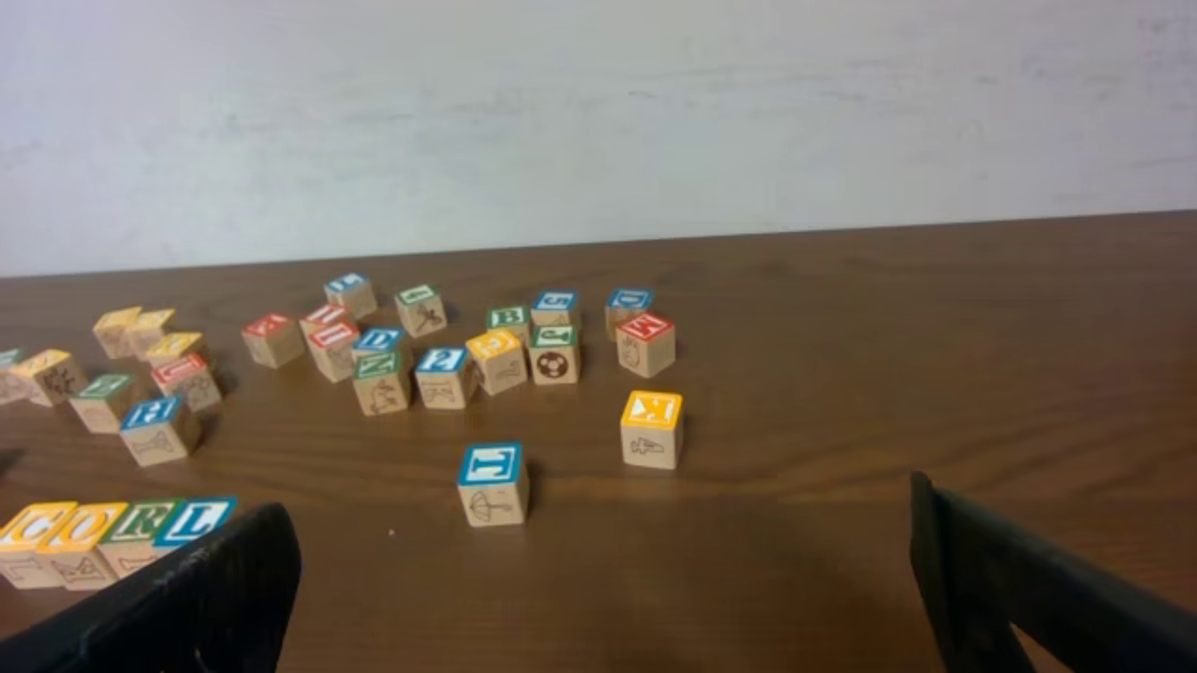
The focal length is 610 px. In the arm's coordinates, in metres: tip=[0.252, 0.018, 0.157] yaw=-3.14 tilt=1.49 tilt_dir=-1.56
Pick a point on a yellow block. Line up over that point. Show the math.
Yellow block: pixel (655, 408)
Spot straight below the gripper: below the picture
Offset right in the picture ≈ 0.018 m
Offset up in the picture ≈ 0.208 m
Picture right, in the arm's axes = (cos(yaw), sin(yaw)) = (cos(-3.14), sin(-3.14)) = (-1.000, -0.002)
Picture up, in the arm's axes = (-sin(yaw), cos(yaw)) = (0.002, -1.000)
Move = offset right * picture right + offset up * picture up = 0.018 * (-1.000, -0.002) + 0.208 * (0.002, -1.000) = (-0.018, -0.208) m
Target = tip + move = (0.252, 0.018) + (-0.018, -0.208) = (0.234, -0.190) m
Distance to move = sqrt((-0.018)^2 + (-0.208)^2) = 0.209 m
Already lined up (within 0.02 m)? 0.209 >= 0.02, so no
